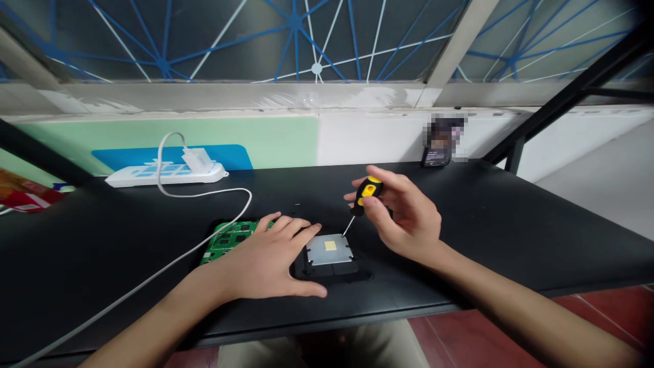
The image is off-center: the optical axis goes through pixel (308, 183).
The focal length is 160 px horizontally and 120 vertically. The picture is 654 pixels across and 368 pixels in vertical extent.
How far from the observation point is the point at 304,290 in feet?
0.616

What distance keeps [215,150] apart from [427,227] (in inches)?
18.12

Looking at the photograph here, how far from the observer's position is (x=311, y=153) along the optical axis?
435 mm

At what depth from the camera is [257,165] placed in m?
0.454

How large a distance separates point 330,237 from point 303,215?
7.5 cm

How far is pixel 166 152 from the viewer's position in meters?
0.417

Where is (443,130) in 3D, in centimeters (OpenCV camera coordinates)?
(32.7, -17.0, 39.2)

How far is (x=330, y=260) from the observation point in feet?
0.754

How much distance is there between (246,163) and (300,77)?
0.296 metres

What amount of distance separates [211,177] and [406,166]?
0.533 metres

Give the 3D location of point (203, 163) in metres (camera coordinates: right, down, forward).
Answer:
(-0.235, -0.060, 0.362)

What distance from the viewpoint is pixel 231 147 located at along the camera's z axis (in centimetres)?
40.2

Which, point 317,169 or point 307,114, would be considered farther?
point 317,169

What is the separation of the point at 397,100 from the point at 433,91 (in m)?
0.088

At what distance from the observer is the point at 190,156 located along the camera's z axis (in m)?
0.339

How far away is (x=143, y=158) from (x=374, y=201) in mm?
549

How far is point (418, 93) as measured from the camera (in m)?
0.400

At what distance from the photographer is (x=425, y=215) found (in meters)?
0.146

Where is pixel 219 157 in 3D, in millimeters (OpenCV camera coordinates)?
(-234, -89, 425)
